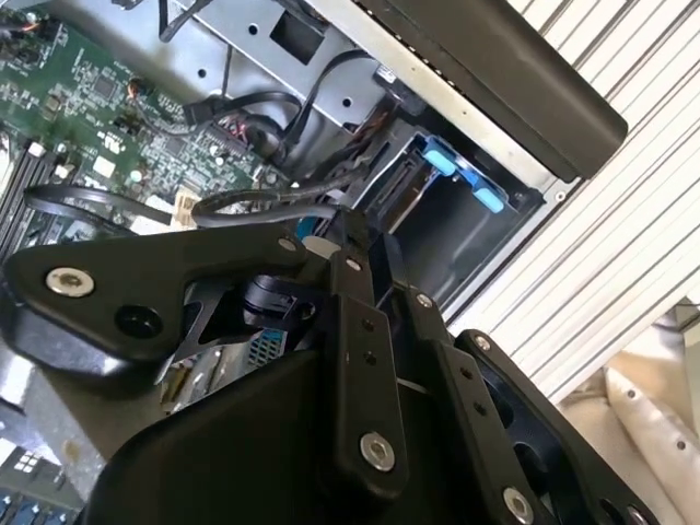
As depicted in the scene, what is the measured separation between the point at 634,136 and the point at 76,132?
44.0cm

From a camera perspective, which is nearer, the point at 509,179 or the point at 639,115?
the point at 509,179

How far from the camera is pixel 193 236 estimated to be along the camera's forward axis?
92 mm

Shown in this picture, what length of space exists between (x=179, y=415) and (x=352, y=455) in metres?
0.03

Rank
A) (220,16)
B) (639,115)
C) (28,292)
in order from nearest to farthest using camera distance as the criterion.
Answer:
(28,292) → (220,16) → (639,115)

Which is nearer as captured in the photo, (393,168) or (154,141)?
(393,168)

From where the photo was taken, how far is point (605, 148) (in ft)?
0.62

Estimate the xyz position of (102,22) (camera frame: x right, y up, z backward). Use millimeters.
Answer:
(-170, 165, -295)

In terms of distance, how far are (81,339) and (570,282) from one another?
1.427 feet

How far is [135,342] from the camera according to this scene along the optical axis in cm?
6.4

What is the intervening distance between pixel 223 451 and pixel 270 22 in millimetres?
222

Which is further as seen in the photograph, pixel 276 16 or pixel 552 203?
pixel 276 16

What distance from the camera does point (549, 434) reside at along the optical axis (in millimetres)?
92

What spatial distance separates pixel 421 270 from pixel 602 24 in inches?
9.23

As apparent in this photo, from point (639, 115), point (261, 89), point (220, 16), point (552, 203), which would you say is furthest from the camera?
point (639, 115)

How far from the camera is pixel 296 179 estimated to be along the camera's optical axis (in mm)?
347

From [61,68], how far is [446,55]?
0.897 ft

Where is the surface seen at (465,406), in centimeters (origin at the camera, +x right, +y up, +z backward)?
(2.2, -2.7, -8.1)

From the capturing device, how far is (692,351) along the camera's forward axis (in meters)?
0.72

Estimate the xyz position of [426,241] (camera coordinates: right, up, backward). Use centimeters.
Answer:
(5.2, 1.4, -28.9)

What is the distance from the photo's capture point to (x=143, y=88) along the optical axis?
11.70 inches

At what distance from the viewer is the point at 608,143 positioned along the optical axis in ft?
0.61

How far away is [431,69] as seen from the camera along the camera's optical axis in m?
0.17
